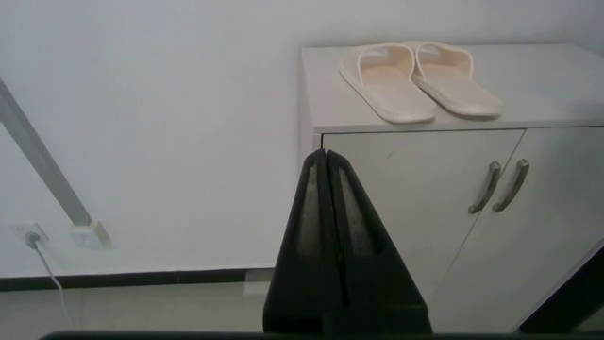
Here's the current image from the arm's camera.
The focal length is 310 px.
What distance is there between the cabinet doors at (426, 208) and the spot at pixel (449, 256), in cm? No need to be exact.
Somewhere around 13cm.
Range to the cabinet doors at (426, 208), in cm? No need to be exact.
It's roughly 40cm from the lens.
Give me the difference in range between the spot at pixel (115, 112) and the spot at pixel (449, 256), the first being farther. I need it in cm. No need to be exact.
7cm more distance.
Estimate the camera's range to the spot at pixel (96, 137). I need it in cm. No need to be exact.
It's 57cm away.
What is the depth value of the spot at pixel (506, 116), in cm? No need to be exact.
Estimated at 33cm.
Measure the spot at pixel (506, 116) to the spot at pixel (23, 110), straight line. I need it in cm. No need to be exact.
Best guess: 73cm.
